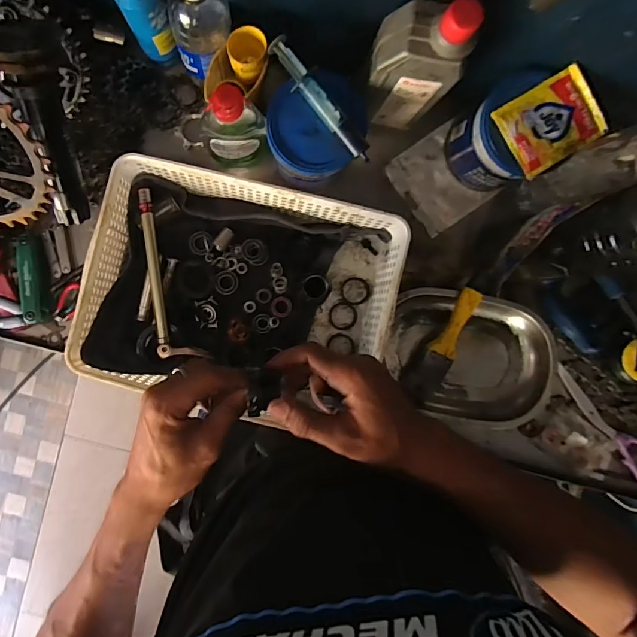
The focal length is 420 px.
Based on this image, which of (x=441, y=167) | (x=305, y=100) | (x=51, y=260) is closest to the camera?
(x=305, y=100)

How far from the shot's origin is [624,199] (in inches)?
14.42

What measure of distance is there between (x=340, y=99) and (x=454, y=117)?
18.9 cm

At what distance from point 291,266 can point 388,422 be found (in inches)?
9.52

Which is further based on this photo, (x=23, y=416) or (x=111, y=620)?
(x=23, y=416)

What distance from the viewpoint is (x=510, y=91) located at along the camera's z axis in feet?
1.489

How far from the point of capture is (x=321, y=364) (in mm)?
345

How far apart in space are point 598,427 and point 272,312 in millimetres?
425

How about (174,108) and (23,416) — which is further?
(23,416)

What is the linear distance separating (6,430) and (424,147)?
1476mm

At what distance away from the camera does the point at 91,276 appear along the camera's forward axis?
415 millimetres

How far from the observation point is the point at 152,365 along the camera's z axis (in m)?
0.471

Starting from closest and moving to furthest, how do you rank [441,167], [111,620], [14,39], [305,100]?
[14,39] < [111,620] < [305,100] < [441,167]

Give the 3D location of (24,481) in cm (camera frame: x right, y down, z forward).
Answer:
(-98.1, 53.9, 126.2)

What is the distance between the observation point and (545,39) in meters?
0.425

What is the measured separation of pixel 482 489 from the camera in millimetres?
372

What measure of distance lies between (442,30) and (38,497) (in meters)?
1.616

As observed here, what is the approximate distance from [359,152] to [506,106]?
0.527 feet

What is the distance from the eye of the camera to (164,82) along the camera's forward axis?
0.478 m

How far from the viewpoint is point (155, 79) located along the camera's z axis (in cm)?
47.2

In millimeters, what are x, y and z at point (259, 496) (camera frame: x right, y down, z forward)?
(-56, 155, 372)

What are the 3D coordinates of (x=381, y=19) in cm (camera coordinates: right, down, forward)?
(5.7, -29.5, 40.8)

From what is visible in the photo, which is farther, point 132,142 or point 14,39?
point 132,142
